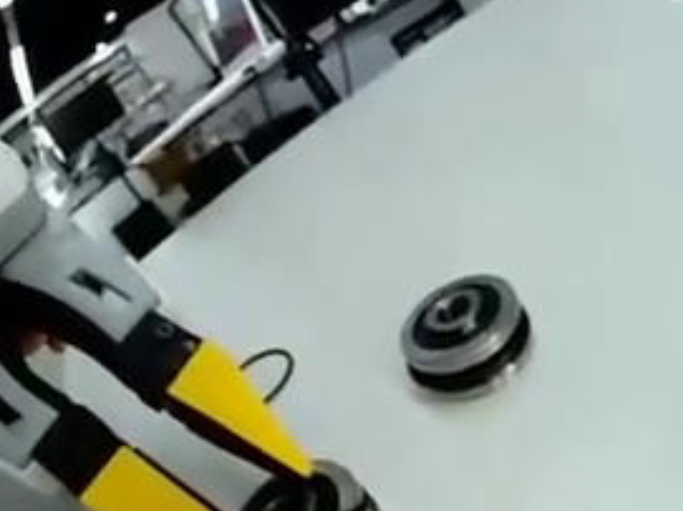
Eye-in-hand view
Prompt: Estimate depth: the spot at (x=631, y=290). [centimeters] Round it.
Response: 16 cm

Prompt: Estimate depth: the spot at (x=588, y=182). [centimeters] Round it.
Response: 23 cm

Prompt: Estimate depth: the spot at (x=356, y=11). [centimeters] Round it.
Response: 260 cm

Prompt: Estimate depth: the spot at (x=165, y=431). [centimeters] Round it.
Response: 24 cm

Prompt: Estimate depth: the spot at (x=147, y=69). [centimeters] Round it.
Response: 445 cm

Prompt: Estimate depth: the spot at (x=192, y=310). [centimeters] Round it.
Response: 36 cm

